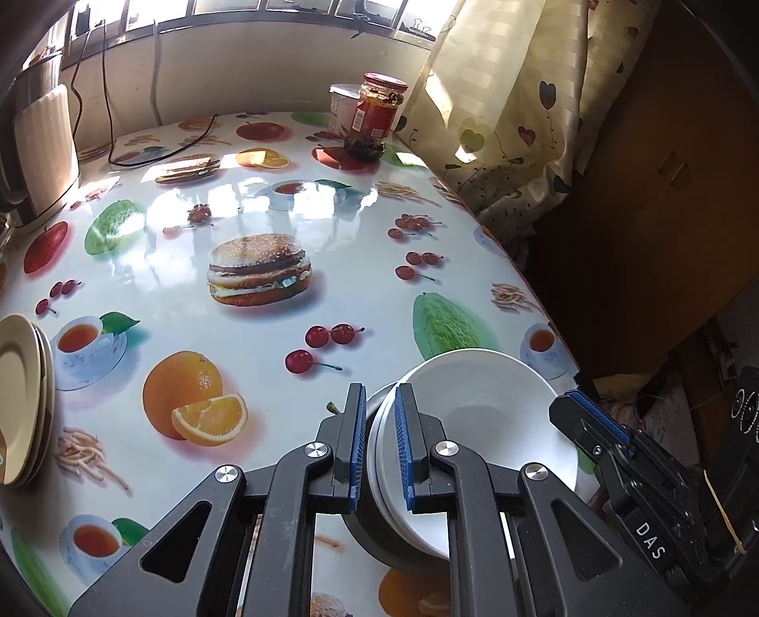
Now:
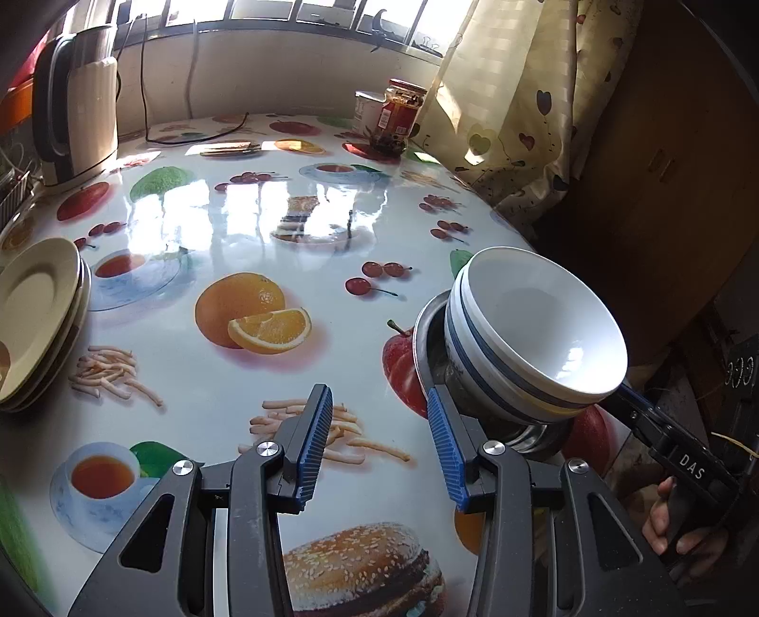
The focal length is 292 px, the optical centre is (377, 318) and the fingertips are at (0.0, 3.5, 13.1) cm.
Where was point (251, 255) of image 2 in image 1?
[194, 324]
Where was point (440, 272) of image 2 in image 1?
[397, 331]
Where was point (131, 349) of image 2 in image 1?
[96, 434]
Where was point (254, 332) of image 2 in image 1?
[195, 422]
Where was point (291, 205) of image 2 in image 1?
[237, 250]
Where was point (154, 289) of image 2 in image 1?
[108, 369]
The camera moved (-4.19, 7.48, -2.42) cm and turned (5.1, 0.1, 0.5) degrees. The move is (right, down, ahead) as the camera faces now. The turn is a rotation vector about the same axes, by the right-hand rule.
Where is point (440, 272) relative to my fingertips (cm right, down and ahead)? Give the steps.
Same point in image 1: (397, 331)
Lens distortion: small
Corrected for the turn = (397, 331) rotated by (-5.1, -0.1, -0.5) degrees = (397, 357)
Shift in y = 357 - 272 = 85 px
Pixels from centre = 357 - 318 = 39 px
Depth = (focal length * move down - pixels from centre * move ahead) / shift = (292 * 7.48 - 39 * (-2.42)) / 85 = (2184.16 - (-94.38)) / 85 = 2278.54 / 85 = 26.8 cm
Right of the camera: about 5.9 cm
Down from the camera: about -4.3 cm
From the fingertips = (right, down, depth) - fingertips = (5.9, -4.3, 26.8) - (0.0, 3.5, 13.1) = (5.9, -7.8, 13.7) cm
Between the fingers? no
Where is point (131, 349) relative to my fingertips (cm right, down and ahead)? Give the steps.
Same point in image 1: (96, 434)
Lens distortion: too large to triangulate
Estimated depth: about 13.6 cm
Right of the camera: about -15.7 cm
Down from the camera: about 2.0 cm
From the fingertips = (right, down, depth) - fingertips = (-15.7, 2.0, 13.6) - (0.0, 3.5, 13.1) = (-15.7, -1.5, 0.5) cm
Between the fingers? no
